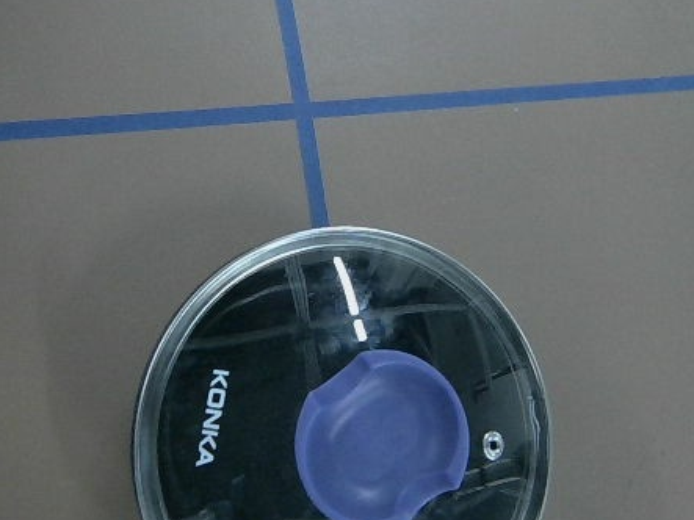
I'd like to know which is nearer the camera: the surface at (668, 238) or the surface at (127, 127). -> The surface at (127, 127).
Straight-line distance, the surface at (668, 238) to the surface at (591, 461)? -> 0.146 metres.
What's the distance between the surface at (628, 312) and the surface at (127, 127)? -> 0.310 metres.
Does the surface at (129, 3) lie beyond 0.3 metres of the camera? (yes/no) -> Yes.
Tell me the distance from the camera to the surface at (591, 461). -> 0.419 metres.
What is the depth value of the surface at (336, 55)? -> 0.428 metres.
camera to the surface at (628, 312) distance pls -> 0.442 metres.
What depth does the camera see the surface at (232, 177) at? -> 0.400 metres.
